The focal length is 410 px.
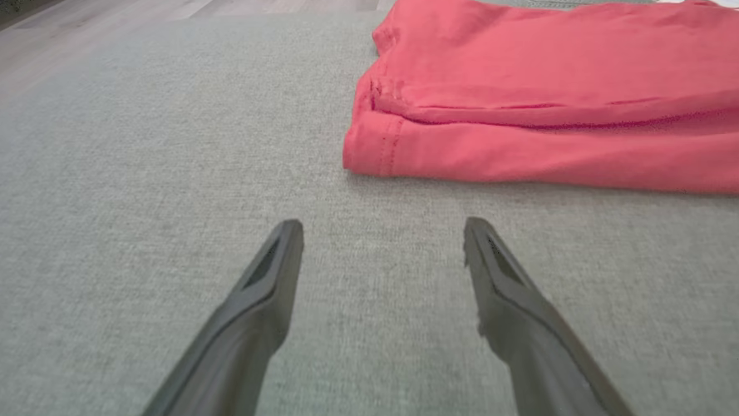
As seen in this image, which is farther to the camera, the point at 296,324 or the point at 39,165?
the point at 39,165

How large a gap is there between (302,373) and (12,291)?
12.3 centimetres

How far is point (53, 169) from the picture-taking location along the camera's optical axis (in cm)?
21.3

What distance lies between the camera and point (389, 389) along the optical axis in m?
0.124

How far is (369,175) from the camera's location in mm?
184

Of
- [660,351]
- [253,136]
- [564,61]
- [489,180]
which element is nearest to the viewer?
[660,351]

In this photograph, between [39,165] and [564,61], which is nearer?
[39,165]

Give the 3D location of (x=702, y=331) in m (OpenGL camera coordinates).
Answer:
(0.108, -0.040, -0.126)

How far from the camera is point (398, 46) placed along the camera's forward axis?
247mm

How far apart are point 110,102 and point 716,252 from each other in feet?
1.084

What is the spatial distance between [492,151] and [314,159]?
0.271 ft

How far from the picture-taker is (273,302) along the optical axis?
8.1cm

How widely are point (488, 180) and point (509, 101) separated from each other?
0.158ft

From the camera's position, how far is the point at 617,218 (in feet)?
0.516

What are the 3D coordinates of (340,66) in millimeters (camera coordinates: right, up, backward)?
(-19, 94, -269)

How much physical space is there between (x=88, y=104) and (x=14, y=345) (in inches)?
7.08

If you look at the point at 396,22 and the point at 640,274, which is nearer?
the point at 640,274

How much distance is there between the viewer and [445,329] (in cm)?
13.4

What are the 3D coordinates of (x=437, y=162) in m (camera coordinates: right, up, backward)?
(0.029, 0.019, -0.172)

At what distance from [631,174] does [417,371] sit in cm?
11.8

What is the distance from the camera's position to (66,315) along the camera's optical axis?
15.0cm

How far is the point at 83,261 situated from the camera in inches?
6.53

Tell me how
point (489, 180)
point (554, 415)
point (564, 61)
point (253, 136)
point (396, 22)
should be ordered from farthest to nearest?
point (396, 22) > point (564, 61) > point (253, 136) > point (489, 180) > point (554, 415)
